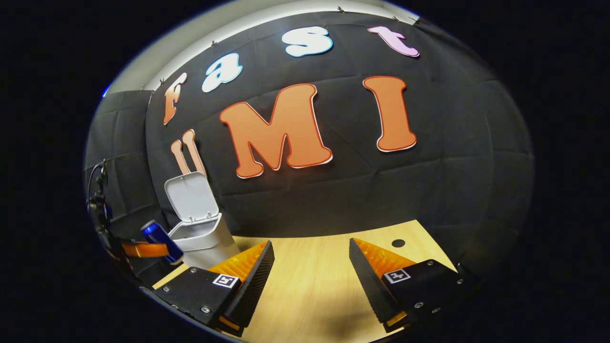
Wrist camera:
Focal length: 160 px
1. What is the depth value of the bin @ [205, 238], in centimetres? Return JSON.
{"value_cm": 30.1}
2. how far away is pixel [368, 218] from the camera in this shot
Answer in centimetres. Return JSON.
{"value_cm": 56.1}
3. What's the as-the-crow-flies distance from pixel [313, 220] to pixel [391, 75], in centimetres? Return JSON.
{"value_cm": 73.3}
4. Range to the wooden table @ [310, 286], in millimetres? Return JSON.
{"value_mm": 348}
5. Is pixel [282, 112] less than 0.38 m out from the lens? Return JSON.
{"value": false}
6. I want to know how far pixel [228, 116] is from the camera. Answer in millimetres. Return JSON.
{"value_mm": 508}
